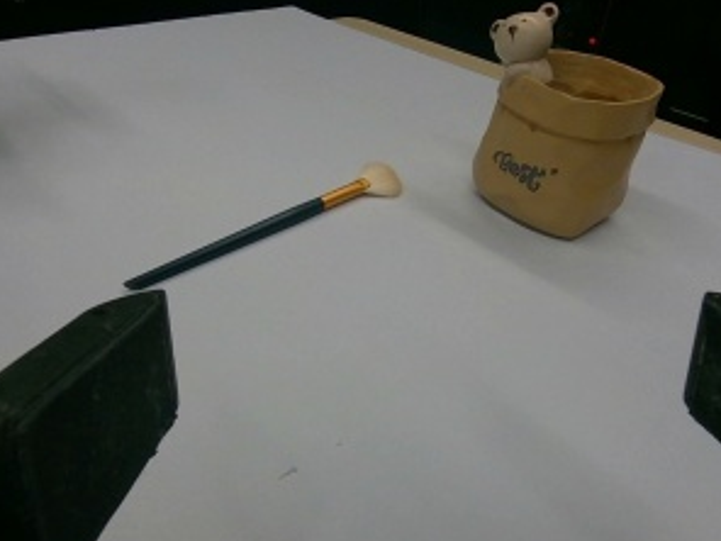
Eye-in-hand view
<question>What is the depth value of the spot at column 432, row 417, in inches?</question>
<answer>It's about 7.3 inches away.</answer>
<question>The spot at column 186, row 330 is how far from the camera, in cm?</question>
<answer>About 21.9 centimeters.</answer>
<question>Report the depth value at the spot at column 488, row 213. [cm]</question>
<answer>The depth is 29.8 centimeters.</answer>
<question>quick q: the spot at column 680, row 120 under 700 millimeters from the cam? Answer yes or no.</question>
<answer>No.</answer>
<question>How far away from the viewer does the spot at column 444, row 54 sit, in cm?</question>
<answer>I'd say 60.9 centimeters.</answer>
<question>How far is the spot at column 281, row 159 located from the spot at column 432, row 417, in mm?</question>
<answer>approx 212 millimeters</answer>
